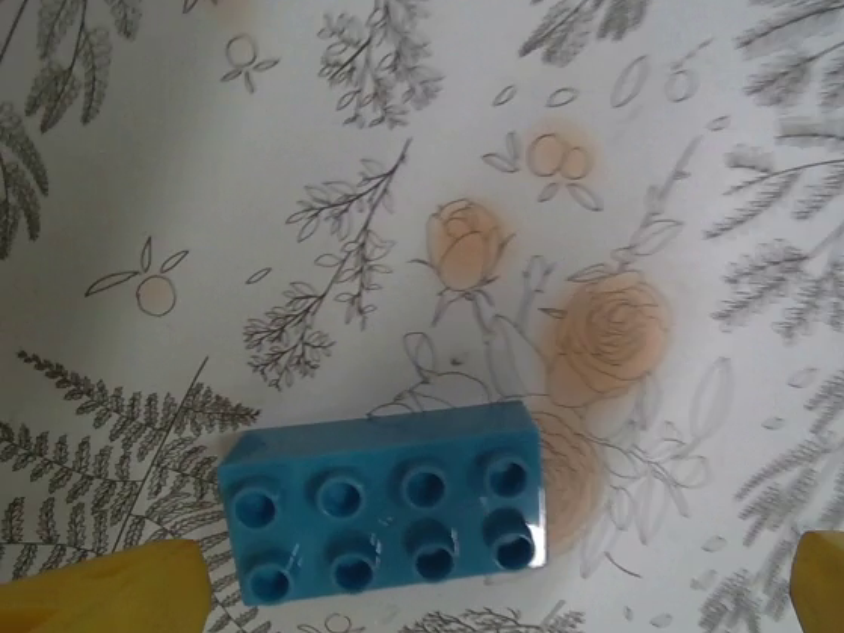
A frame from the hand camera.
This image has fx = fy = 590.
the blue brick end-to-end length - 6.2 centimetres
lens-to-blue brick distance - 11.4 centimetres
grip width for the blue brick - 3.5 centimetres
